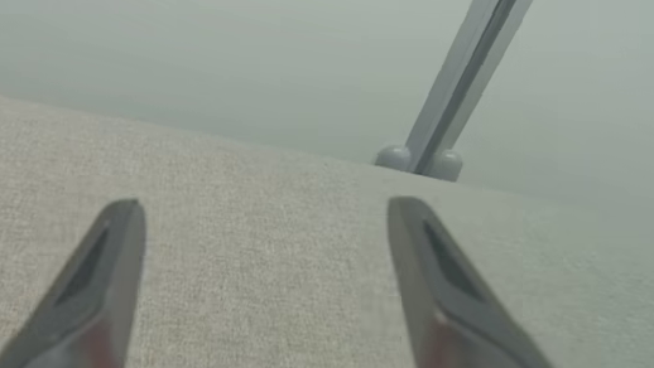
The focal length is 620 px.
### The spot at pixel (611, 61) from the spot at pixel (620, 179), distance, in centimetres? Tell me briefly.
Estimated: 17.9 cm.

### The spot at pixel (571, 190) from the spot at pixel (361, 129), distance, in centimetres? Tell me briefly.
Estimated: 30.8 cm.

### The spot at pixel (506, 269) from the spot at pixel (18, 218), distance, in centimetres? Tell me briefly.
Estimated: 24.7 cm.

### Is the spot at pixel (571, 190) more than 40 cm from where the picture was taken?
Yep.

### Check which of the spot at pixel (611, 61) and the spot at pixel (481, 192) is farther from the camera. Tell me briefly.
The spot at pixel (611, 61) lies farther out.

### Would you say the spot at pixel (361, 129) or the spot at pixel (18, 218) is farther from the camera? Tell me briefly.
The spot at pixel (361, 129) is more distant.

